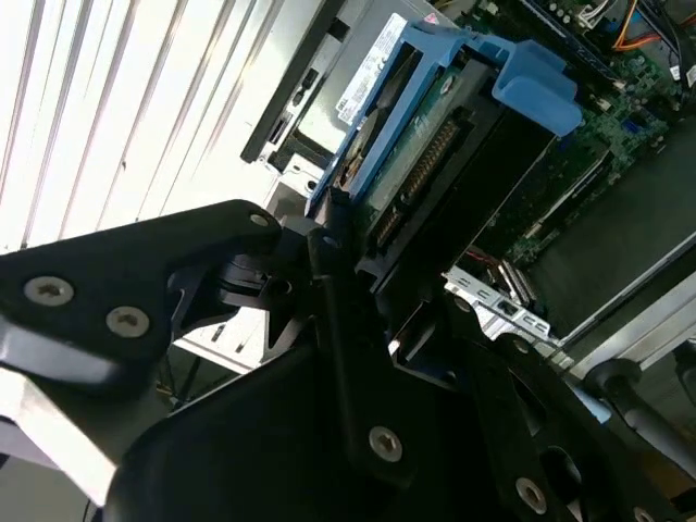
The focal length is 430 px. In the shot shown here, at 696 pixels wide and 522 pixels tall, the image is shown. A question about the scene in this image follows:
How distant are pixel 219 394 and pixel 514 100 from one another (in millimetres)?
90

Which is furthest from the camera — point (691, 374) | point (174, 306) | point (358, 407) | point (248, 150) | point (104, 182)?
point (691, 374)

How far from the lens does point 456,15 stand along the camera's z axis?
408mm

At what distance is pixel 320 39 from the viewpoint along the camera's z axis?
278 mm

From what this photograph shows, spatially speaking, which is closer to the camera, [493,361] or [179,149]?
[493,361]

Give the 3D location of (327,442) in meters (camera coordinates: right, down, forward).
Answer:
(-0.003, 0.029, 0.067)

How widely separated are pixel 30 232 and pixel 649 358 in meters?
0.890

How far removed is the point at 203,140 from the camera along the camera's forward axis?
48.8 cm

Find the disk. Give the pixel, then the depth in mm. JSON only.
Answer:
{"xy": [424, 162], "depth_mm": 119}

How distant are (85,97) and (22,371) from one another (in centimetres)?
50.5

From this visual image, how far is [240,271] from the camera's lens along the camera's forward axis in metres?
0.108

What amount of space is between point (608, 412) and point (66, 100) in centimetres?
84.4

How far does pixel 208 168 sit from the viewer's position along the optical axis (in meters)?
0.505

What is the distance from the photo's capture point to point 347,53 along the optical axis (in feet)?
0.956

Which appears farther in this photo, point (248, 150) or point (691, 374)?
point (691, 374)

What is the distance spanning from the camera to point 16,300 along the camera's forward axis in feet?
0.209

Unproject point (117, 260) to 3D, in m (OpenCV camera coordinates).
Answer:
(-0.042, 0.000, 0.079)

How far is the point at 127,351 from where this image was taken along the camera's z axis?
6.5 centimetres
